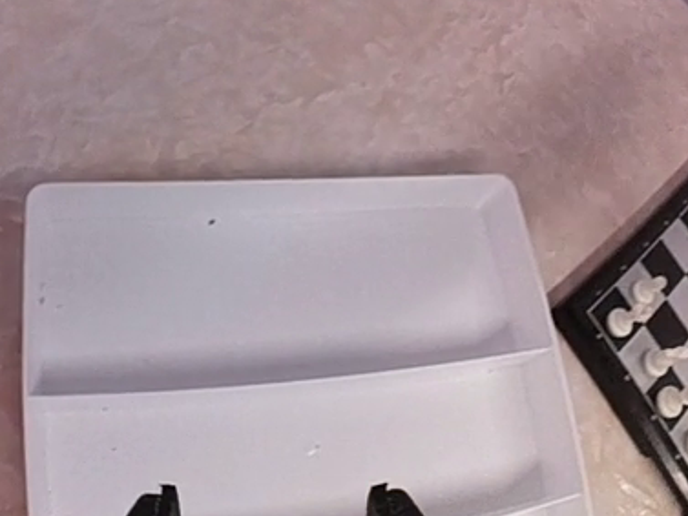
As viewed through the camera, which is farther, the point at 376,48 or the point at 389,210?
the point at 376,48

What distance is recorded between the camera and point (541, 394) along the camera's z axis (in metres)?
0.343

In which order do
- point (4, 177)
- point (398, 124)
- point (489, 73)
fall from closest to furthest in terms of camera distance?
1. point (4, 177)
2. point (398, 124)
3. point (489, 73)

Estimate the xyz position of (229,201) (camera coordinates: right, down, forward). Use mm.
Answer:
(-61, -30, 339)

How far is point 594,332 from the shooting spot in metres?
0.368

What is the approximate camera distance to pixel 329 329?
33.8 cm

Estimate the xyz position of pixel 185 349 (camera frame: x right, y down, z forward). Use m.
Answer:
(-0.078, 0.046, 0.312)

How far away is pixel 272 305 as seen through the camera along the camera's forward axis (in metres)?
0.334

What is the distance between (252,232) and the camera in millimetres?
346

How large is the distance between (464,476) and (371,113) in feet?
0.737

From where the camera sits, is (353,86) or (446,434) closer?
(446,434)

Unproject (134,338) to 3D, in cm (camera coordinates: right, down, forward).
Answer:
(-10.3, 4.1, 30.6)

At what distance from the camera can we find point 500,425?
345mm

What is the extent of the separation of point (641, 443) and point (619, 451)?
0.050ft

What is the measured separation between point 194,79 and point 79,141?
0.081 meters

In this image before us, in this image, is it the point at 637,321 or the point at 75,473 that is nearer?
the point at 75,473

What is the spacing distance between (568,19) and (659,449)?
35.1 centimetres

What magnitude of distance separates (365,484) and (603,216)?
0.812 feet

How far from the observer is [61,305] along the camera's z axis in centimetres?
30.0

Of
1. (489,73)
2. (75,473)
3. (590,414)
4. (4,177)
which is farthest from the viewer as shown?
(489,73)

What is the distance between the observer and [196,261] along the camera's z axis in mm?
330

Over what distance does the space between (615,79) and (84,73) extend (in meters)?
0.408

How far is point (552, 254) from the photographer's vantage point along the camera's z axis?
1.316ft
